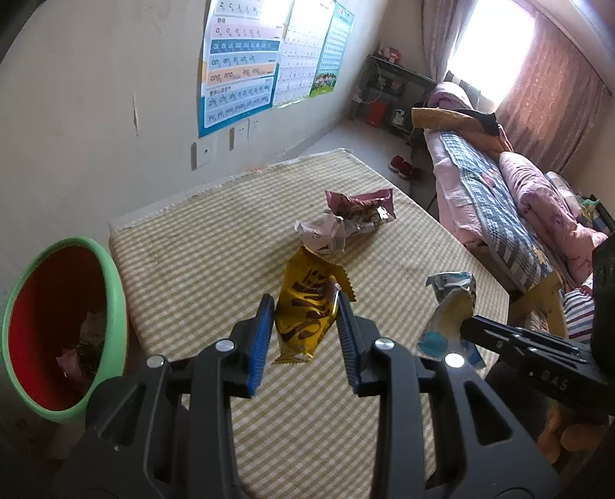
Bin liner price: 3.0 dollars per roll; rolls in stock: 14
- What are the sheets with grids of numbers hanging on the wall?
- Wall calendars
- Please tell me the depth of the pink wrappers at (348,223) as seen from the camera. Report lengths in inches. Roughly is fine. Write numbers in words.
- Thirteen inches
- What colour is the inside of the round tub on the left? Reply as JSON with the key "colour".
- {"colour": "red"}
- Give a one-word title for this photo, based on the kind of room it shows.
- Bedroom
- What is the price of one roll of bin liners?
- One roll of bin liners costs 3.0 dollars.
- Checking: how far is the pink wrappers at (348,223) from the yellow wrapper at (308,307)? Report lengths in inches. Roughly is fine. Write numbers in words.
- Ten inches
